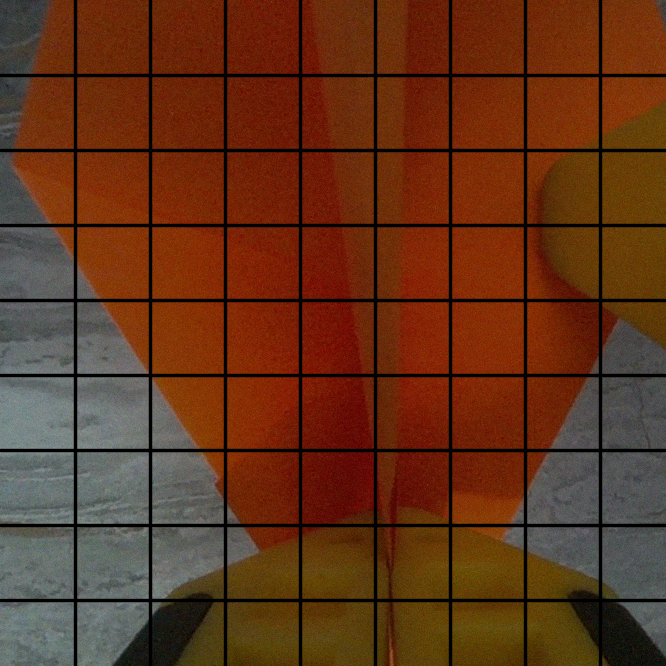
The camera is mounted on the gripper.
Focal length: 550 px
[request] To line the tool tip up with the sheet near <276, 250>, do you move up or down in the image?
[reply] up
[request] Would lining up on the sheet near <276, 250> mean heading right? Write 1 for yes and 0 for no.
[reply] 0
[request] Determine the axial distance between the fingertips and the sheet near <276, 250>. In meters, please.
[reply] 0.018 metres
